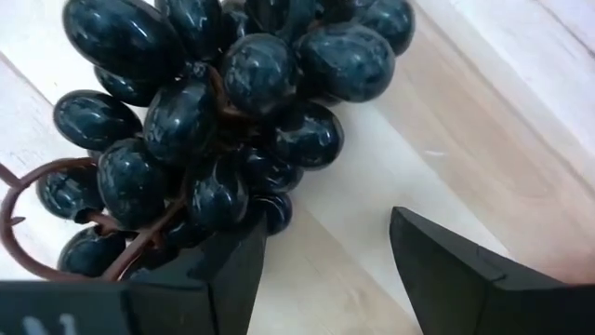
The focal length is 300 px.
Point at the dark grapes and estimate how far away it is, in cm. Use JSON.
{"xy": [205, 102], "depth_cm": 7.2}
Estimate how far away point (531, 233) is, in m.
0.109
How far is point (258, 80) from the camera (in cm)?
6.6
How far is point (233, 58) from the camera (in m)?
0.068
